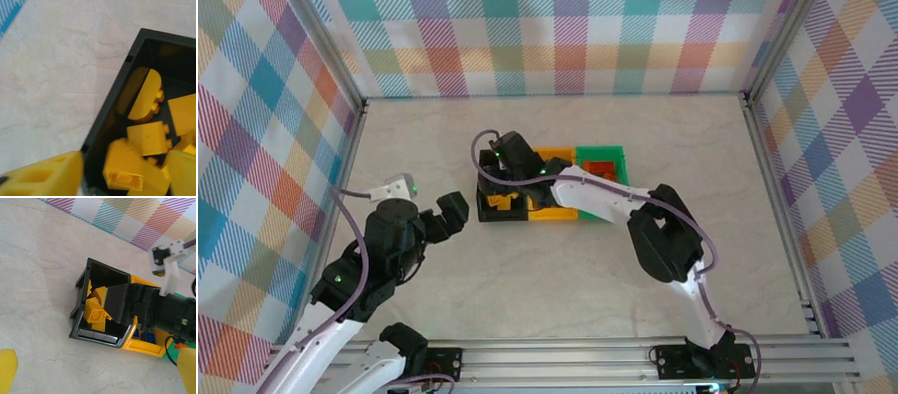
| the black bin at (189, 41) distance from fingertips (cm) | 10.9 |
